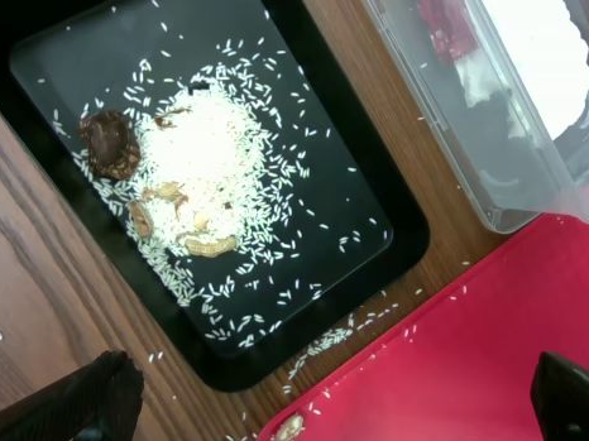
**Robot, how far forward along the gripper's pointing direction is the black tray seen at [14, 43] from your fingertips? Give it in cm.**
~20.4 cm

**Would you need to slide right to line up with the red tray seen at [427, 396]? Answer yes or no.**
yes

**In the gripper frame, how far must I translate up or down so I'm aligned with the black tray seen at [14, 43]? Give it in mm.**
64 mm up

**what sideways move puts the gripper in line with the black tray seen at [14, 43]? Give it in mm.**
199 mm left

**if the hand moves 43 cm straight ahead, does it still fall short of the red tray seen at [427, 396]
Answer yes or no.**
no

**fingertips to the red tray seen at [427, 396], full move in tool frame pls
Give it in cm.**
7.8 cm right, 20.9 cm down, 17.9 cm forward

